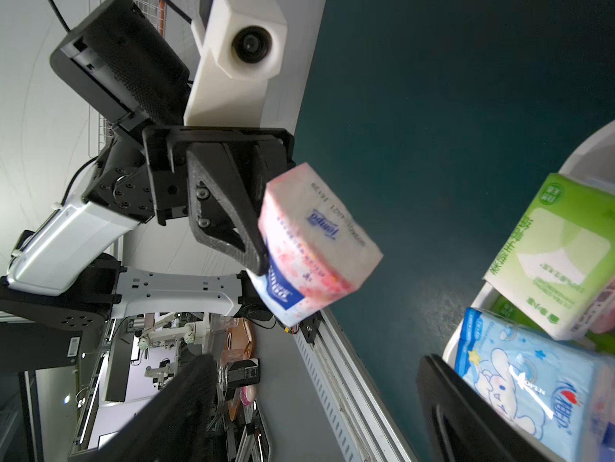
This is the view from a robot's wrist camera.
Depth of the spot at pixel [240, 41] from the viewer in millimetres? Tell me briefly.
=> Approximately 135 millimetres.
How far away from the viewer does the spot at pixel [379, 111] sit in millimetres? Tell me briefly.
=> About 419 millimetres from the camera.
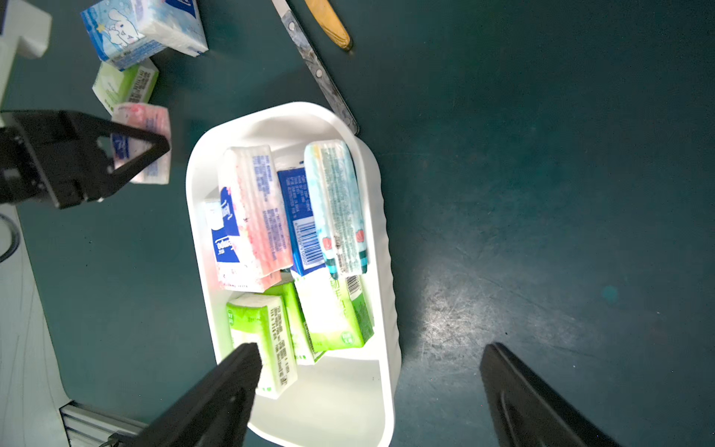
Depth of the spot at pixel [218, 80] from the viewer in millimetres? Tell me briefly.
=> Approximately 277 millimetres.
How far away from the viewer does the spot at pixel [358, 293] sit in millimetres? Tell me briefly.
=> About 223 millimetres from the camera.
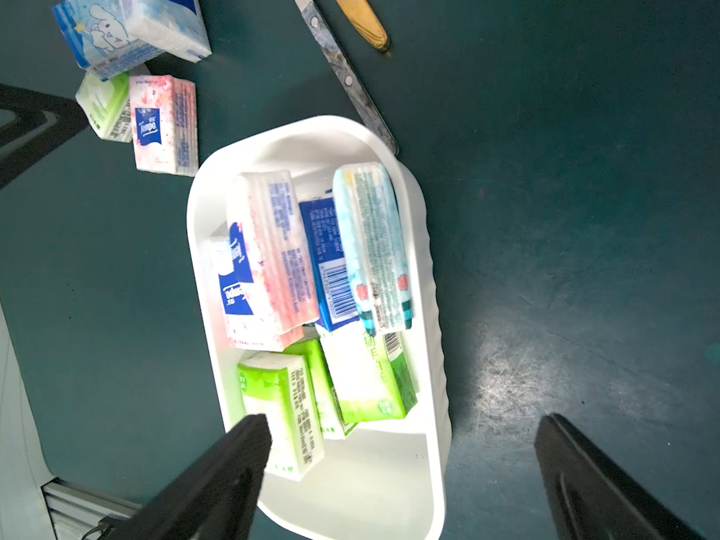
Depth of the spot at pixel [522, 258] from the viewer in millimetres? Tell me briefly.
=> Approximately 183 millimetres.
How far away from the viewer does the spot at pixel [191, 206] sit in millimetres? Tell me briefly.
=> About 223 millimetres from the camera.
